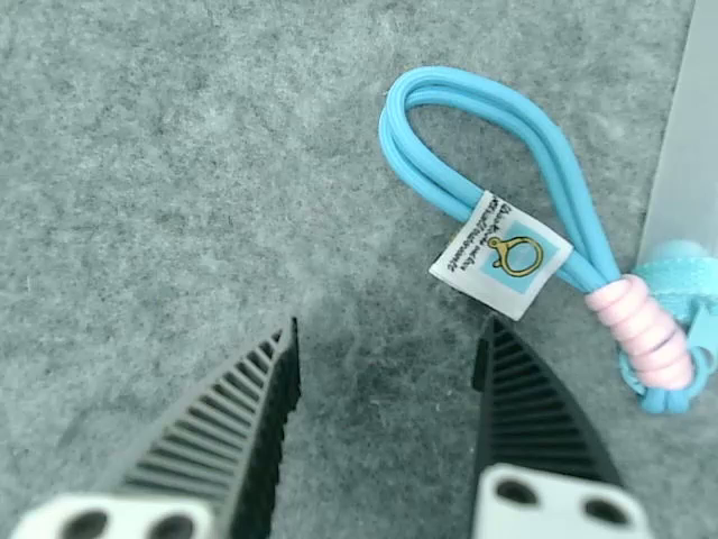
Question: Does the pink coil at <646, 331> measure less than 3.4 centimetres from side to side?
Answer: Yes.

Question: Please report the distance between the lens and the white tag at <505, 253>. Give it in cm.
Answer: The depth is 14.0 centimetres.

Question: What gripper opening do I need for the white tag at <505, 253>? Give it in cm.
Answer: 2.7 centimetres wide.

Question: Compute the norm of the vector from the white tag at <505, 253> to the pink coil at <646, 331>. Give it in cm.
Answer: About 4.2 centimetres apart.

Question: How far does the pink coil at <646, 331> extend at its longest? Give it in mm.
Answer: Best guess, 34 millimetres.

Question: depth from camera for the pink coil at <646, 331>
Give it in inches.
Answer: The depth is 5.3 inches.

